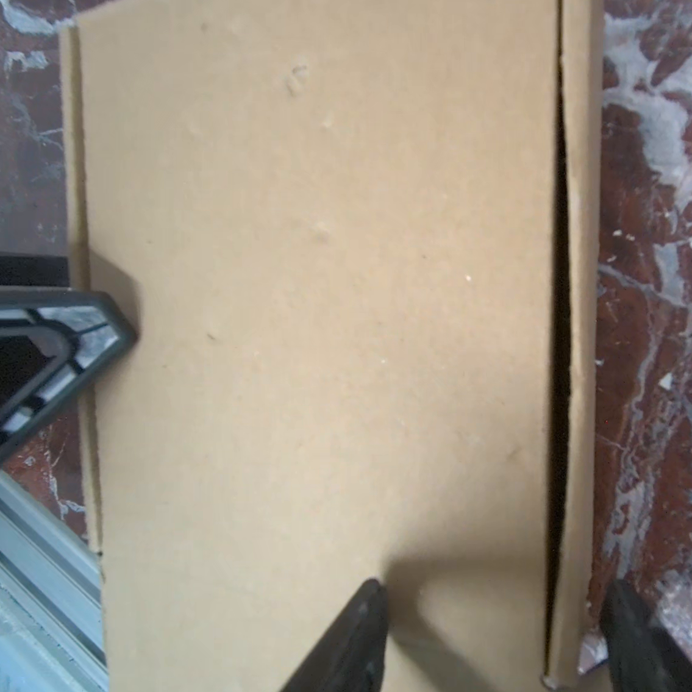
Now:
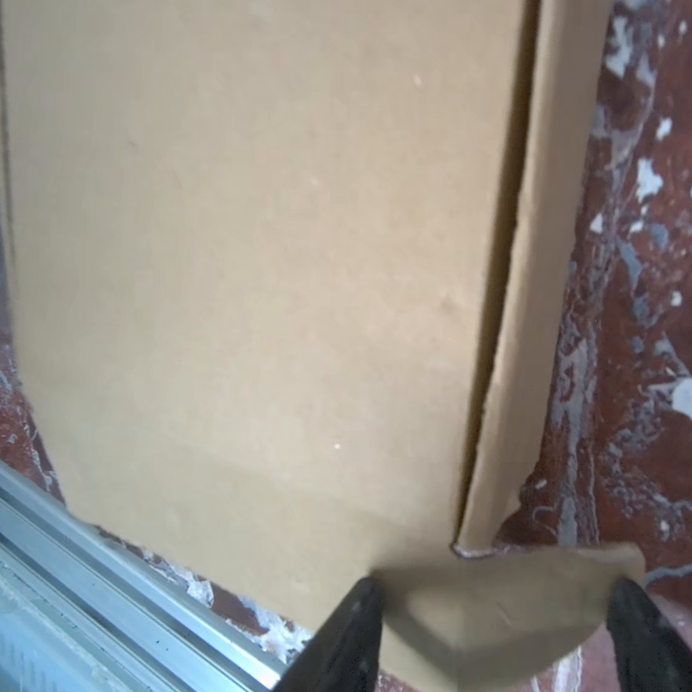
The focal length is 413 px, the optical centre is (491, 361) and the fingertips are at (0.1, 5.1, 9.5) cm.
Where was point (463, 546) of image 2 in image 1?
[553, 678]
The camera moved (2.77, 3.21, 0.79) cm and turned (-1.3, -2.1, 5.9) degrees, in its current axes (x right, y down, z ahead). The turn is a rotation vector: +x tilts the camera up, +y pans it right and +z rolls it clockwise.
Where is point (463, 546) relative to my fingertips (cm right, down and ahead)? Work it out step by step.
Same point in image 1: (553, 678)
Lens distortion: small
Corrected for the turn = (553, 678) rotated by (1.3, 2.1, -5.9) degrees = (599, 657)
Disparity in x = 599 - 463 = 136 px
Pixels from centre = 599 - 491 = 108 px
Depth = (focal length * move right - pixels from centre * move ahead) / disparity = (413 * 2.77 - 108 * 0.79) / 136 = (1144.01 - 85.32) / 136 = 1058.69 / 136 = 7.8 cm
Right of the camera: about -0.5 cm
Down from the camera: about 3.2 cm
Offset = (right, down, depth) - fingertips = (-0.5, 3.2, 7.8) - (0.1, 5.1, 9.5) = (-0.6, -1.9, -1.7) cm
If I closed now, would that point be between the fingertips? no
